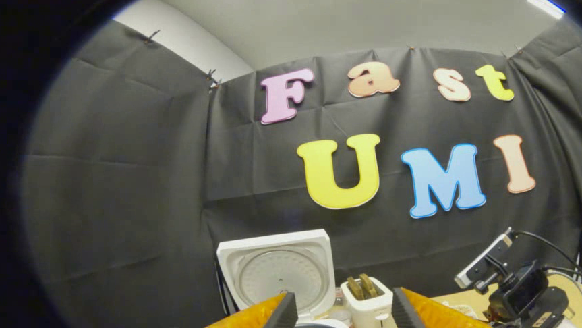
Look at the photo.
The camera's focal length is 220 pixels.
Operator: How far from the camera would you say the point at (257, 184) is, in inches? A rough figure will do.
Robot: 39 in
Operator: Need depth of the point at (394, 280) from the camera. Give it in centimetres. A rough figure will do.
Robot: 71 cm
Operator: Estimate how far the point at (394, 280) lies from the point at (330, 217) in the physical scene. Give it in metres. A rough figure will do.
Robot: 0.43 m
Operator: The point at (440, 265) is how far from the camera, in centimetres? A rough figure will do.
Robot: 65 cm
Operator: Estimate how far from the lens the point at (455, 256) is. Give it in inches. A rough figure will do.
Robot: 25 in
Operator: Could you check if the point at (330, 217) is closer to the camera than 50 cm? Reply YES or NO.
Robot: NO
